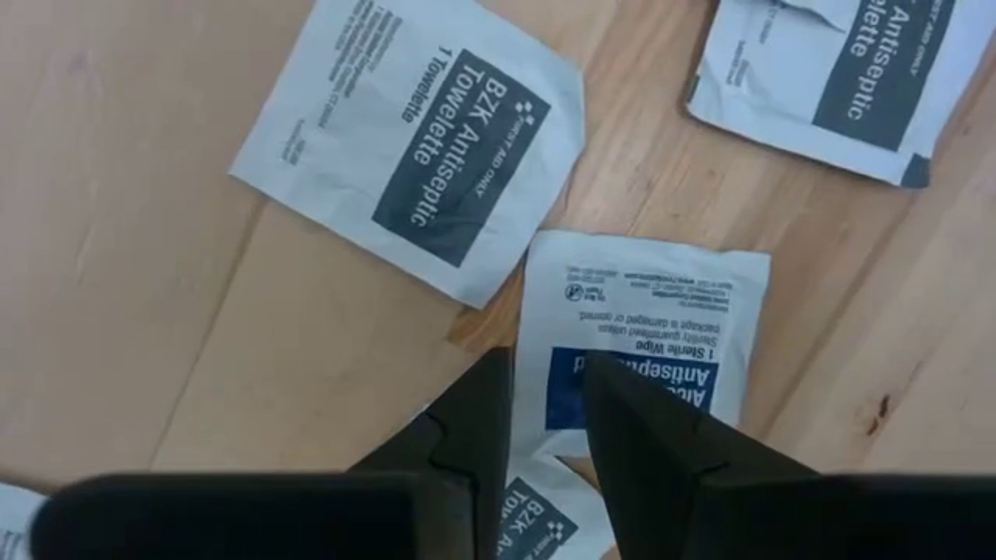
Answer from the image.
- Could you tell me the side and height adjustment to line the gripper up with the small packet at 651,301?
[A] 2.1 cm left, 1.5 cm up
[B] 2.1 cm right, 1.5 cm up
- [B]
